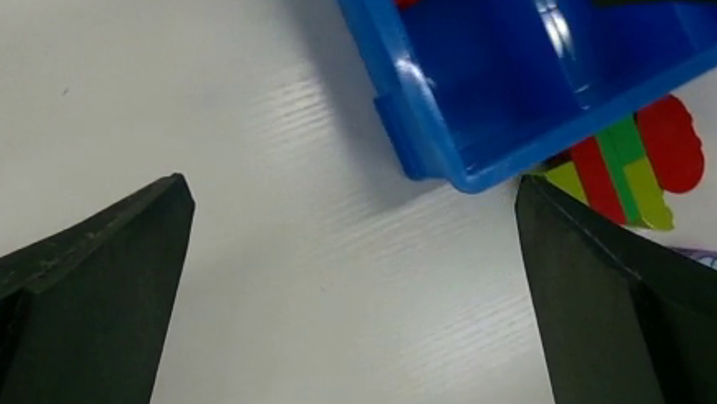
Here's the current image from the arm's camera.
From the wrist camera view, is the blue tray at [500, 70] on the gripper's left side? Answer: No
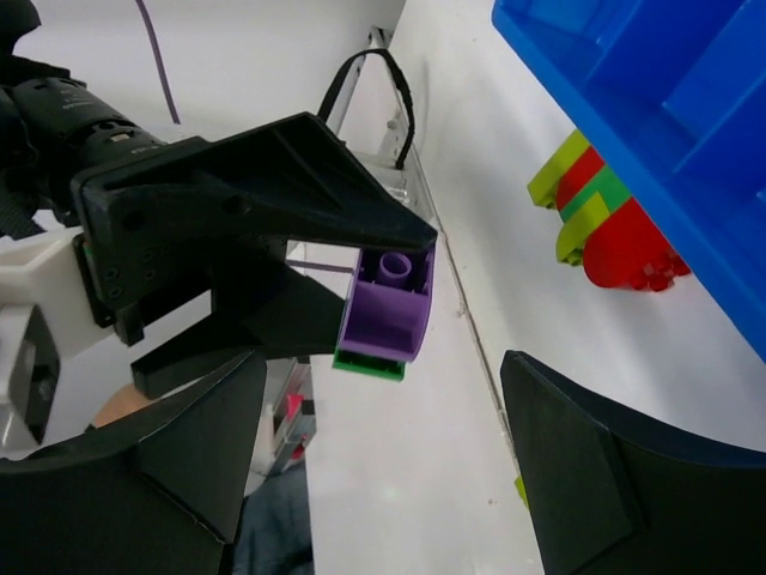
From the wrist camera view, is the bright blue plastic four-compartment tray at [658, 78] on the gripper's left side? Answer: No
